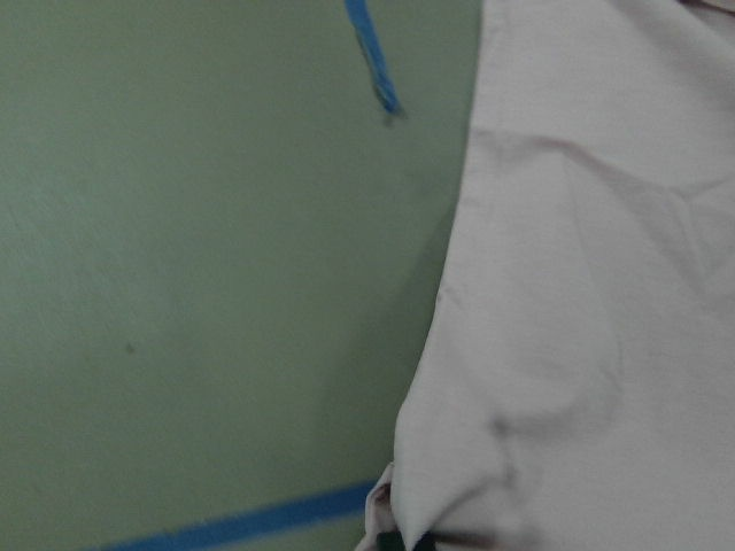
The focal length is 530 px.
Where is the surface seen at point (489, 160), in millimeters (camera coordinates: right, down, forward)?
(53, -51, 232)

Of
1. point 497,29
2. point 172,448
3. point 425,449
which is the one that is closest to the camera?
point 425,449

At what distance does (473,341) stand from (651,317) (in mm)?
68

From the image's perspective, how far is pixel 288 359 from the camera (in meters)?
0.228

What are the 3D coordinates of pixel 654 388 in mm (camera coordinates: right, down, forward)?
(106, 41, 198)

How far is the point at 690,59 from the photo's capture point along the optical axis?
226mm

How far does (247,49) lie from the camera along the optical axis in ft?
0.905

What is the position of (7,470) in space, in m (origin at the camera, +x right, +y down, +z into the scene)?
(-0.162, 0.086, 0.239)

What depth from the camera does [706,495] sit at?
18.4 cm

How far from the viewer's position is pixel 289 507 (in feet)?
0.693

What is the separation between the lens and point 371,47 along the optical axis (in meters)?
0.260

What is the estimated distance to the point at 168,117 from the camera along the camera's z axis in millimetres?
275

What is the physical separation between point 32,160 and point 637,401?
1.028 feet

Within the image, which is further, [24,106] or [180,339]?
[24,106]

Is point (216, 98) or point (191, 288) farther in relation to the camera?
point (216, 98)

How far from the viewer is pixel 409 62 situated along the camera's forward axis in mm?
254

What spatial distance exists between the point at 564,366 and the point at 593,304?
0.027 m

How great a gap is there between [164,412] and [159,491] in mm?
32

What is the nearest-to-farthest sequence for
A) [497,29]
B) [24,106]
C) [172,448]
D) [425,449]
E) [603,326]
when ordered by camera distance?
[425,449], [603,326], [172,448], [497,29], [24,106]

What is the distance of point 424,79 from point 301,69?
6.3 cm

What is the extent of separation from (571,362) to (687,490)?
5.7 cm

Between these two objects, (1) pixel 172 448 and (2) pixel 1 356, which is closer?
(1) pixel 172 448

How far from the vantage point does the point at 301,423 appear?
8.64 inches
